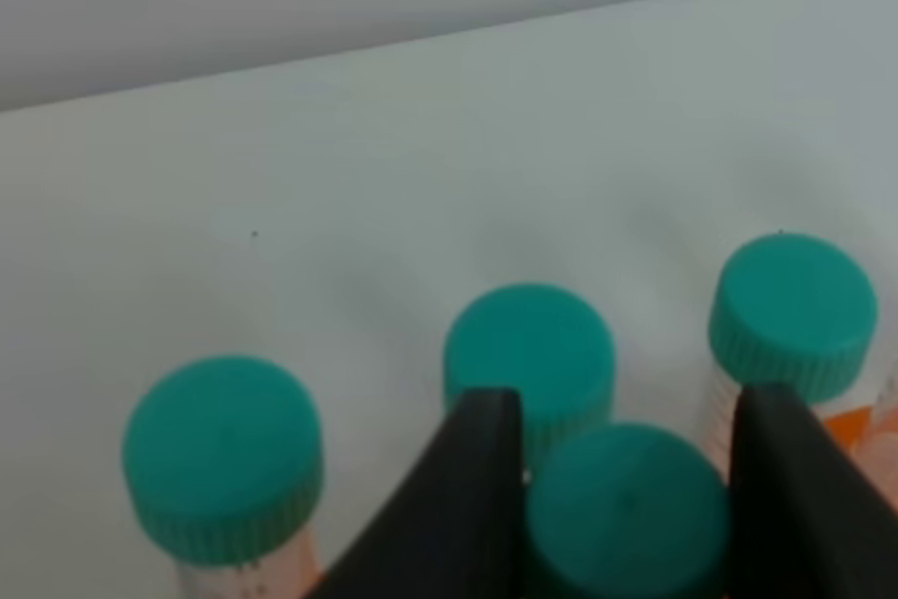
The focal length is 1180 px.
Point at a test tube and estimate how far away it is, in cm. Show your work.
Pixel: (223, 439)
Endpoints: (133, 500), (317, 500)
Span in the image = 317 - 133 = 184 px
True span ≈ 1.7 cm
Distance from the camera = focal length * true span / span in the image = 1180 * 1.7 / 184 = 10.9 cm
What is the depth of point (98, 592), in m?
0.207
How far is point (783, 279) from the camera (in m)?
0.138
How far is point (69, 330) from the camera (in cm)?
24.5
